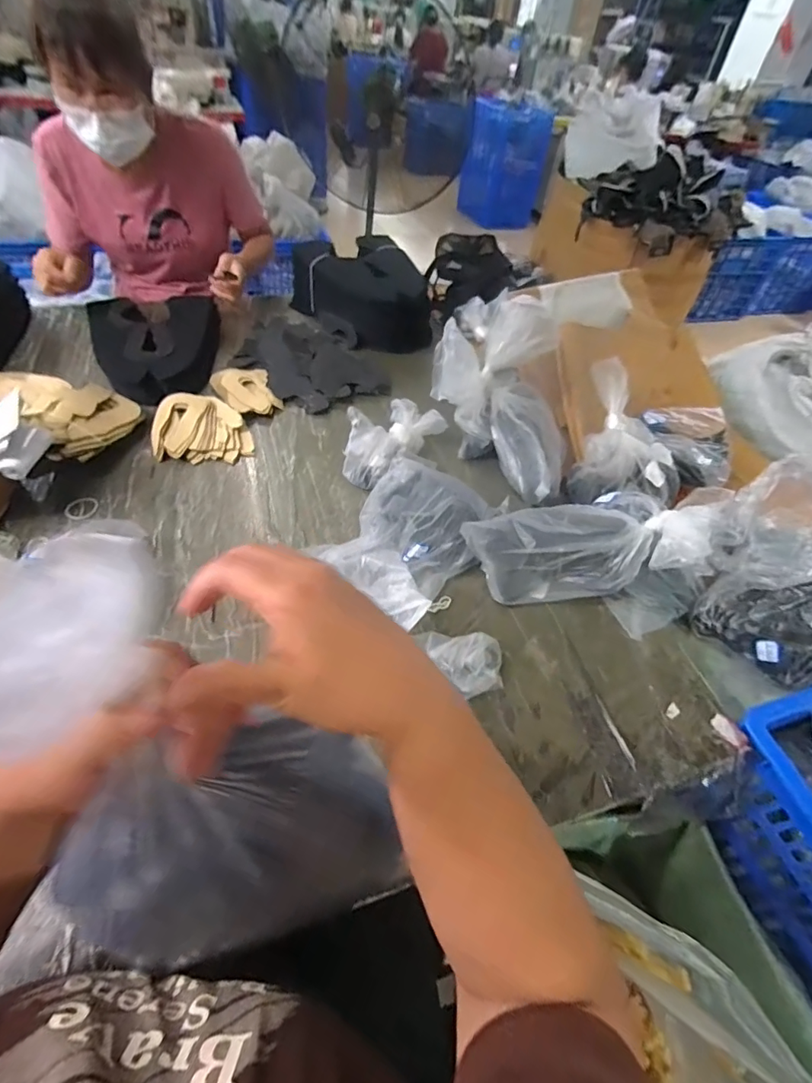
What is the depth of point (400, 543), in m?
0.593
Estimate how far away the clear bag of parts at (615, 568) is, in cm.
60.9
